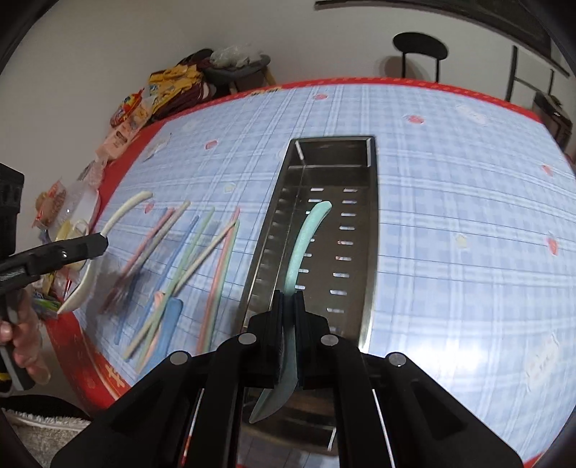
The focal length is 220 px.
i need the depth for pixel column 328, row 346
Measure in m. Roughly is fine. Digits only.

0.08

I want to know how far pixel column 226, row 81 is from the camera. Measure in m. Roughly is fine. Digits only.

0.80

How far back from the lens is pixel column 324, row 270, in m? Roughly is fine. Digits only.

0.20

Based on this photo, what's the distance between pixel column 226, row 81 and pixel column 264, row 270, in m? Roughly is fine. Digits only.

1.01

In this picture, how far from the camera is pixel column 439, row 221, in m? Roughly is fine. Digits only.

0.18

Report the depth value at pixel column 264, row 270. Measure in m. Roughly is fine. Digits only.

0.18

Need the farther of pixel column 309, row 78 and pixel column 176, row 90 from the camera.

pixel column 309, row 78

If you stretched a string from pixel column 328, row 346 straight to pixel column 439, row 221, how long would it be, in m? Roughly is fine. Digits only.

0.18

